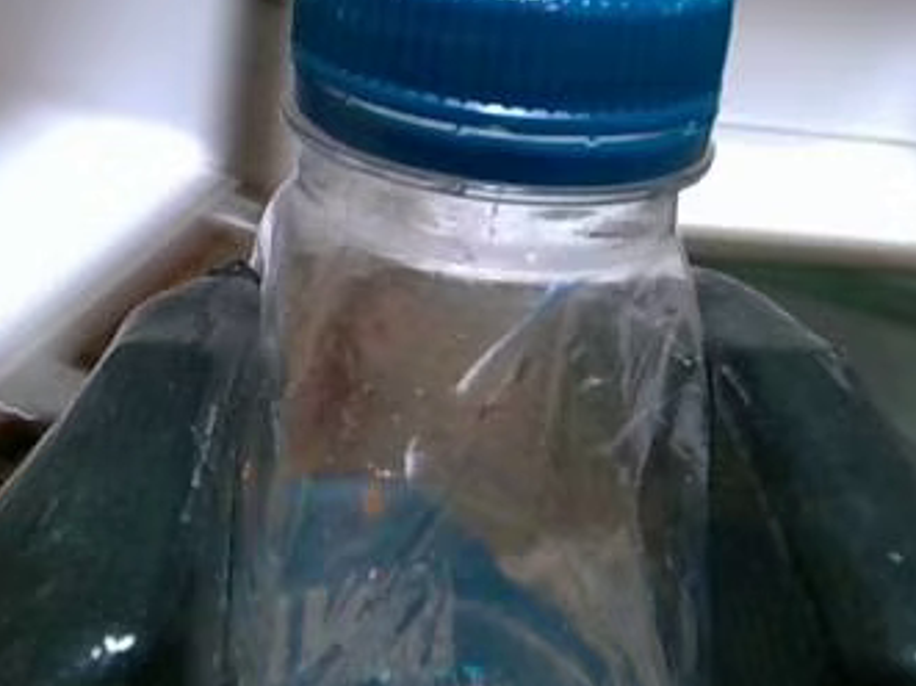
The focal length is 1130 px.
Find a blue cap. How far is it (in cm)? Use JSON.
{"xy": [471, 48], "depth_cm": 6.8}
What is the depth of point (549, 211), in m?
0.072
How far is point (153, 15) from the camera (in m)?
0.538
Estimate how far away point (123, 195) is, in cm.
51.9
